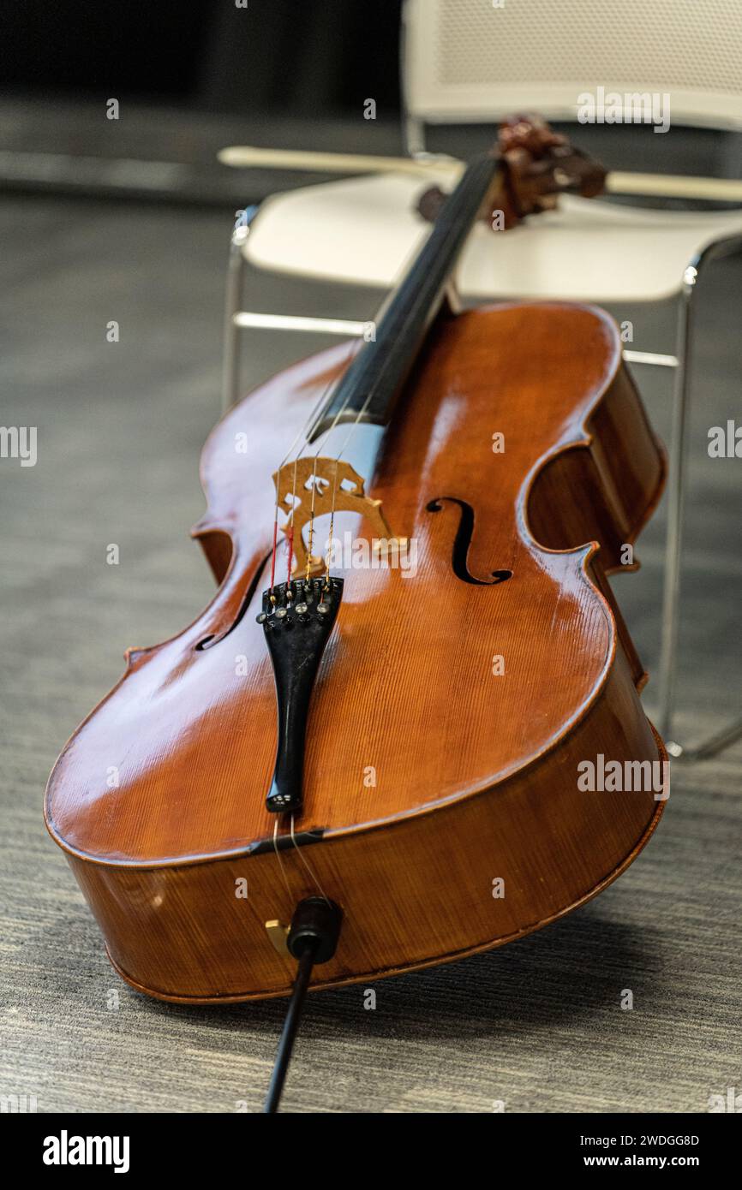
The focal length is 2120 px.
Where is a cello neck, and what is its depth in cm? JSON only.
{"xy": [409, 310], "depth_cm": 191.8}
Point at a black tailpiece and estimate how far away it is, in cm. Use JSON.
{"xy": [296, 671], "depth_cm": 149.8}
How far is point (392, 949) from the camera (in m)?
1.471
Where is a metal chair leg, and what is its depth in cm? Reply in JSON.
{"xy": [234, 308], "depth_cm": 232.8}
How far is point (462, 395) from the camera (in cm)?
185.2
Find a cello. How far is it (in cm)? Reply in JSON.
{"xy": [388, 647], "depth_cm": 151.9}
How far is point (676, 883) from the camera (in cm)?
183.5
